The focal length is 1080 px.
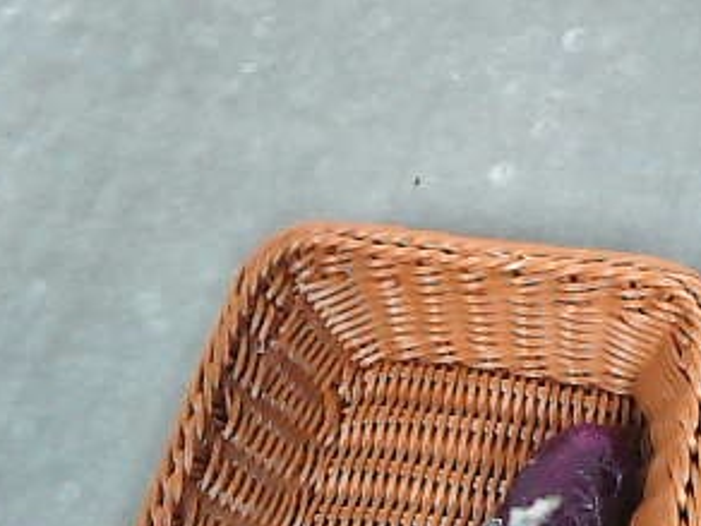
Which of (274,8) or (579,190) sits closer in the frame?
(579,190)

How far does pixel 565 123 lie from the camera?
0.51 metres

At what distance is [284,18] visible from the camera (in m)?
0.59

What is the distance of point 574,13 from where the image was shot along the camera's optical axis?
0.54 metres

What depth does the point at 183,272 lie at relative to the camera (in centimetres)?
52.8

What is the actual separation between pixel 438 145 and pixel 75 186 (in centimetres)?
18.4

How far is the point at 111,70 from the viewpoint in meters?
0.61

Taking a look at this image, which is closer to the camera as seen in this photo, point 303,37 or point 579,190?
point 579,190

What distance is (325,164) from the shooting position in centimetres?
53.8

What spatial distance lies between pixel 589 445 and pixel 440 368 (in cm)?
9.3

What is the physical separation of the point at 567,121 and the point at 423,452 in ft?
0.59

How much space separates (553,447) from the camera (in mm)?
384

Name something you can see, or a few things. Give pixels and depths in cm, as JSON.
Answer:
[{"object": "eggplant", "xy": [570, 481], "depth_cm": 37.3}]

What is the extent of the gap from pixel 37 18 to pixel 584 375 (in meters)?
0.38

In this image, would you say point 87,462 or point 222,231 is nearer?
point 87,462

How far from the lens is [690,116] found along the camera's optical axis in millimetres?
493

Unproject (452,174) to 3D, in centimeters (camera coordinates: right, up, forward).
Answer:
(4.8, 4.2, 51.5)

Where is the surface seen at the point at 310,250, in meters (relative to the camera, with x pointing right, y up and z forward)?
(-0.015, 0.005, 0.438)
